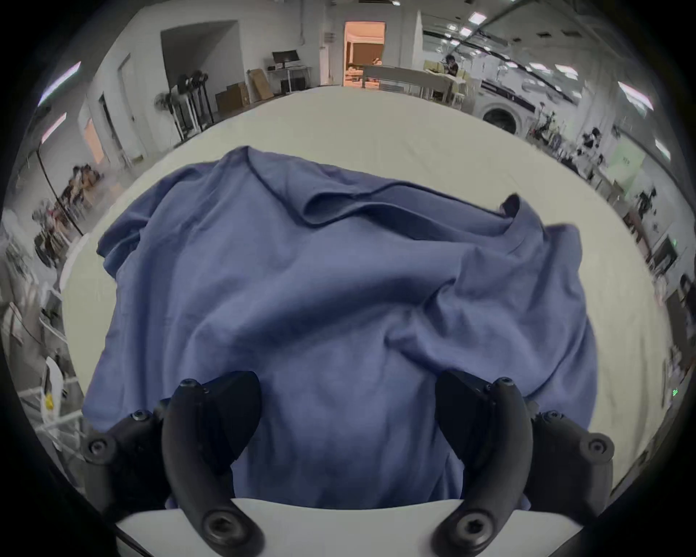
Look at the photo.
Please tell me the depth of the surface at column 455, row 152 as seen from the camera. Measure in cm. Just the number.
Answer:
25.9
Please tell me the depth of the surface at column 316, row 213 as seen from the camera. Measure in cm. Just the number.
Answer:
19.3
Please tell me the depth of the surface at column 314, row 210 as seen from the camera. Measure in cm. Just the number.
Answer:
19.4
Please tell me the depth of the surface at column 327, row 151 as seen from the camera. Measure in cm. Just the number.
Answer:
22.6
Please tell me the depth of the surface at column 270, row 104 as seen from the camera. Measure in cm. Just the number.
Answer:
38.7
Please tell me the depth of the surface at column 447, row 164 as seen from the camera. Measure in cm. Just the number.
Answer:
22.7
